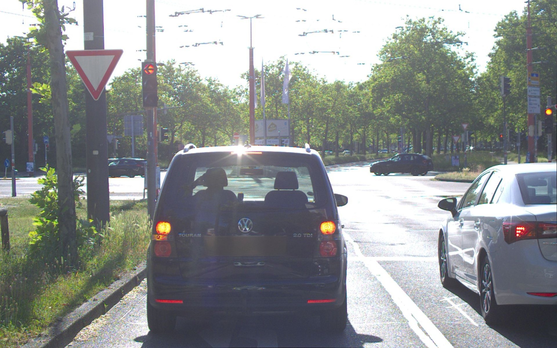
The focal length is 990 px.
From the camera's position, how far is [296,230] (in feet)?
26.0

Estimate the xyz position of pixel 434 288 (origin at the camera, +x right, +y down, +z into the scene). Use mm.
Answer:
(1850, 1384, 11673)

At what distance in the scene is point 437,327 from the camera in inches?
353

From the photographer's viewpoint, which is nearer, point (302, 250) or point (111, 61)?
point (302, 250)

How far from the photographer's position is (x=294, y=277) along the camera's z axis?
26.1 feet

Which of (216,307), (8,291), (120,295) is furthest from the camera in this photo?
(120,295)

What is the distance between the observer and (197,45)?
109 feet

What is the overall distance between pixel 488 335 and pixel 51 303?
3.81 metres

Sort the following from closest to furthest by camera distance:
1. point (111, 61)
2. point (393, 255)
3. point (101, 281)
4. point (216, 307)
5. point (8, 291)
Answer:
1. point (216, 307)
2. point (8, 291)
3. point (101, 281)
4. point (111, 61)
5. point (393, 255)

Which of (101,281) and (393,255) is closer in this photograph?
(101,281)

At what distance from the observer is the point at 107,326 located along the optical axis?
899cm

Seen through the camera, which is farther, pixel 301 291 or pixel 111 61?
pixel 111 61

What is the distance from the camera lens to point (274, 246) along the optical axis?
8093 millimetres

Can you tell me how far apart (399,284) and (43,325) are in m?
5.24

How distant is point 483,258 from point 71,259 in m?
5.04

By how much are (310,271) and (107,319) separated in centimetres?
235

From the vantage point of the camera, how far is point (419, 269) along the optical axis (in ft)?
45.1

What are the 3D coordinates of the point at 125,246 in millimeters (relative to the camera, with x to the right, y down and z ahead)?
(-2097, 1043, 13814)

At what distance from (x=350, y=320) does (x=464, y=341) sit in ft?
3.17

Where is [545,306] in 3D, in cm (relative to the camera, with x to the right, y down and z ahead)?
(220, 110, 813)

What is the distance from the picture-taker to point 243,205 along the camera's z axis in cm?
987

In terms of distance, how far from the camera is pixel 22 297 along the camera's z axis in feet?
29.8

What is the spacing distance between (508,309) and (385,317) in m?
1.35
